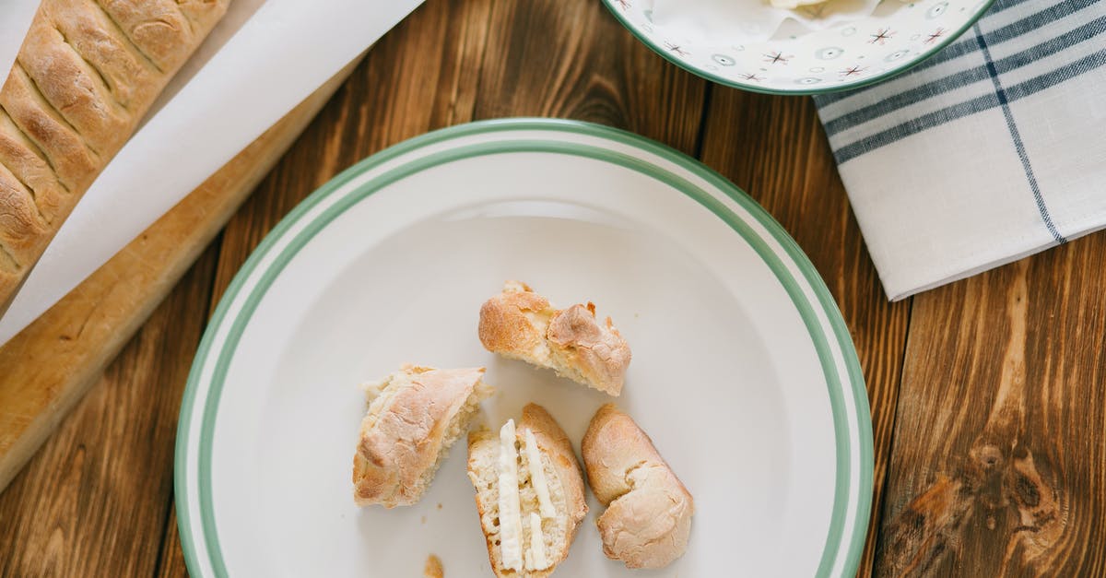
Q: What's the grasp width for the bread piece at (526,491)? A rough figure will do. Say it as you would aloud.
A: four centimetres
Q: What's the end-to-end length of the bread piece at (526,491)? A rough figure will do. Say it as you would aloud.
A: six centimetres
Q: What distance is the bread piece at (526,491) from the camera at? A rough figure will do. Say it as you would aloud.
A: thirty-seven centimetres
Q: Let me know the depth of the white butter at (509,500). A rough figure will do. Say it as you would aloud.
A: thirty-six centimetres
